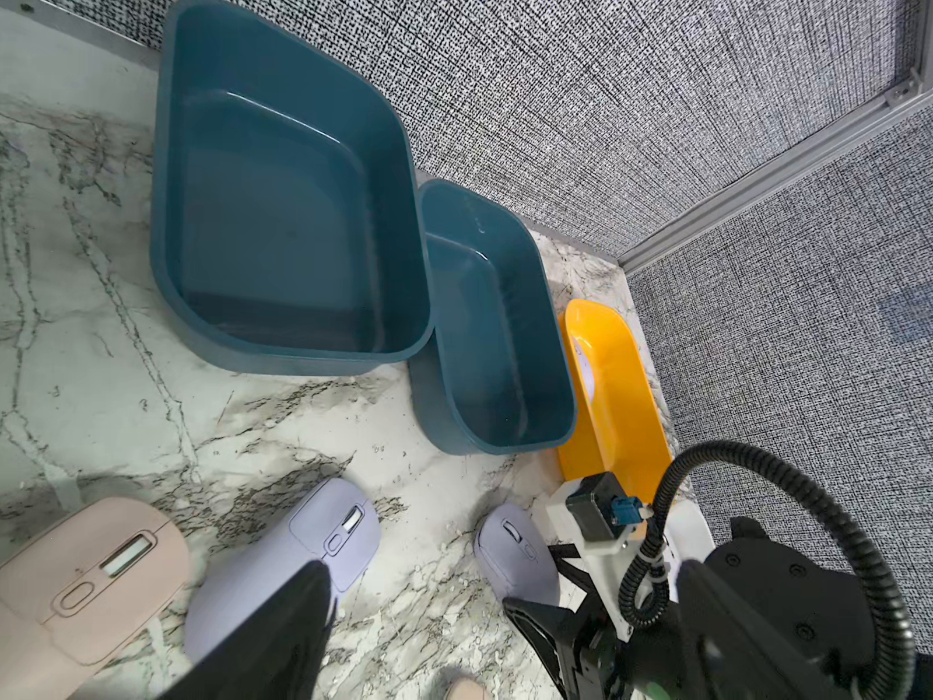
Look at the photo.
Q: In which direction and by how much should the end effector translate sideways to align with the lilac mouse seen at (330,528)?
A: From here, 0.097 m left.
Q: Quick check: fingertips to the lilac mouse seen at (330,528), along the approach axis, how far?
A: About 0.100 m.
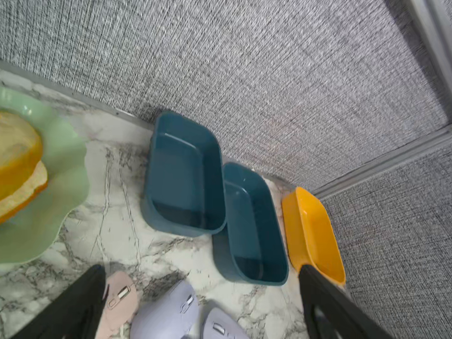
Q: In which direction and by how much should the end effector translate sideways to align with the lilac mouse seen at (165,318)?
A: From here, 0.043 m left.
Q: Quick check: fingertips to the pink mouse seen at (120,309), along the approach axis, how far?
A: About 0.088 m.
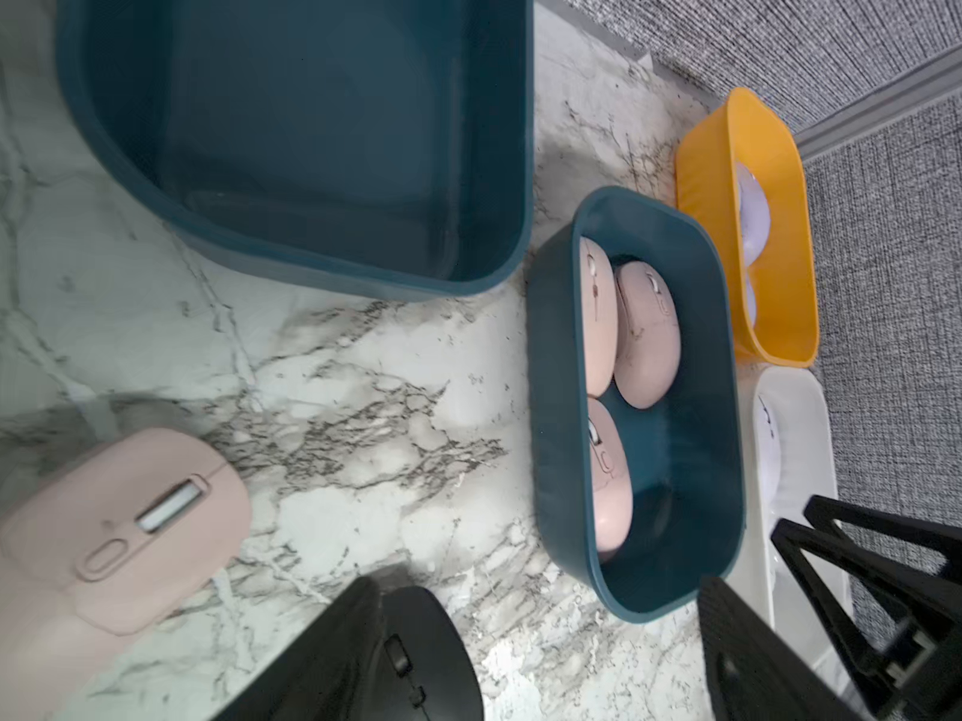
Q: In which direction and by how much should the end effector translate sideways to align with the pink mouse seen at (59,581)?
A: From here, 0.139 m left.
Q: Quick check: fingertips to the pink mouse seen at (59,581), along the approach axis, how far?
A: About 0.017 m.
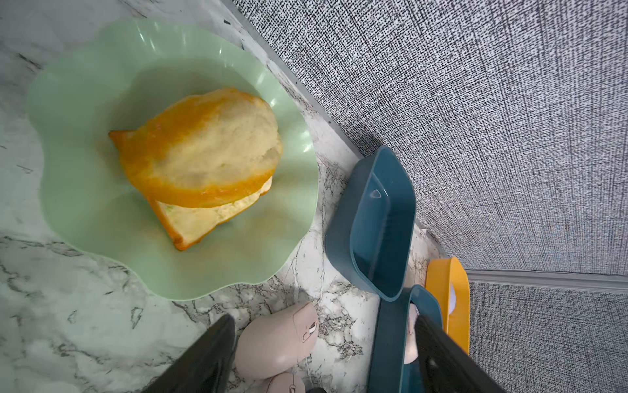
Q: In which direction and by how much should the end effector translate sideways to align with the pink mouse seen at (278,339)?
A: From here, 0.047 m left.
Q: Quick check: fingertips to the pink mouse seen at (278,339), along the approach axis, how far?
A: About 0.090 m.
